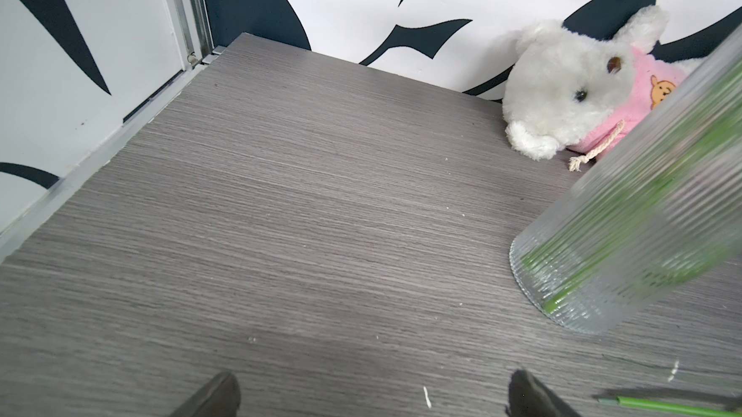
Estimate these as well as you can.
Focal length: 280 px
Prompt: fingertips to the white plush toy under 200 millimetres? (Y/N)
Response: N.

